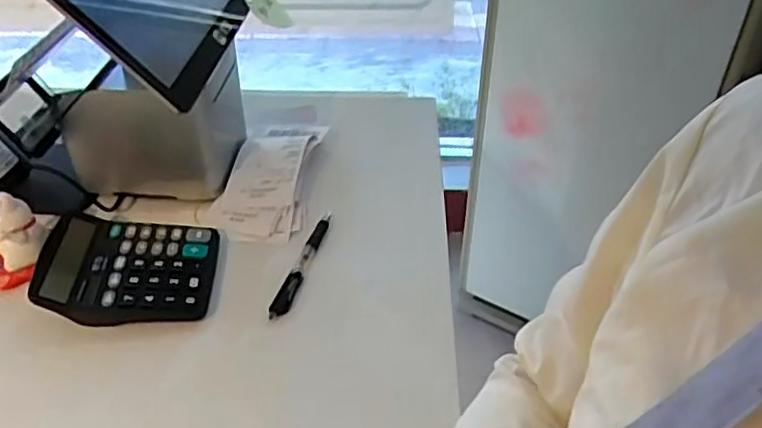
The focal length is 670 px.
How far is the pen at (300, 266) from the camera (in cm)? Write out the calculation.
Edge pixels: (331, 213), (272, 320)
Real size across the line of sight ≈ 11.4 cm
Size in the image = sqrt((331 - 272)^2 + (320 - 213)^2) = 122 px
Depth = focal length * real size / size in the image = 670 * 11.4 / 122 = 62.6 cm
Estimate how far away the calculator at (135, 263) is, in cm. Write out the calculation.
Edge pixels: (36, 264), (213, 284)
Real size across the line of sight ≈ 16.0 cm
Size in the image = sqrt((213 - 36)^2 + (284 - 264)^2) = 178 px
Depth = focal length * real size / size in the image = 670 * 16.0 / 178 = 60.2 cm
